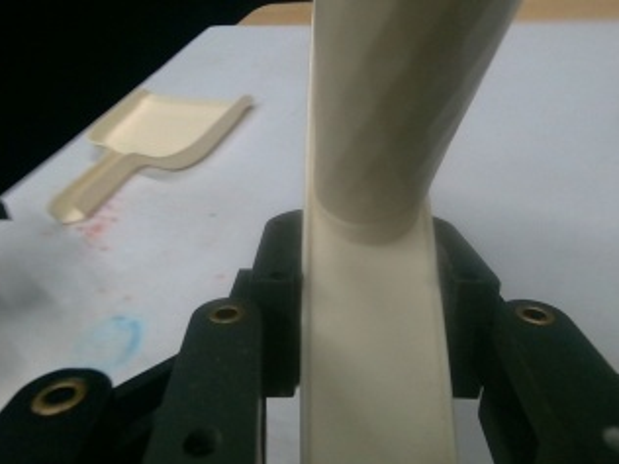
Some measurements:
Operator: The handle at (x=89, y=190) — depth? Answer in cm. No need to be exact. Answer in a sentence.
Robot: The handle at (x=89, y=190) is at a depth of 37 centimetres.
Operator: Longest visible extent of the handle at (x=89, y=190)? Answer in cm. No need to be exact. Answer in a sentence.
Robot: At full length, the handle at (x=89, y=190) measures close to 8 centimetres.
